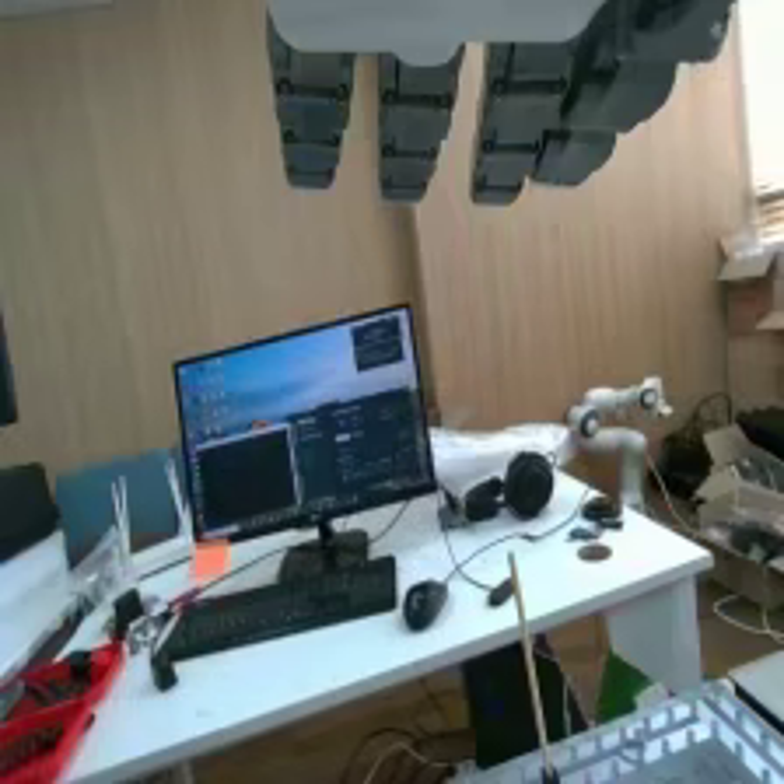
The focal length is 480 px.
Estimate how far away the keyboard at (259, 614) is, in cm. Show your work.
True size ≈ 41.4 cm
Edges: (172, 635), (394, 582)
Size in the image = √((394 - 172)² + (635 - 582)²) = 228 px
Distance from the camera = focal length · true size / size in the image = 480 · 41.4 / 228 = 87.2 cm
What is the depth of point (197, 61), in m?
2.589
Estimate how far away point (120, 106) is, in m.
2.534
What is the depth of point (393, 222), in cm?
277.3
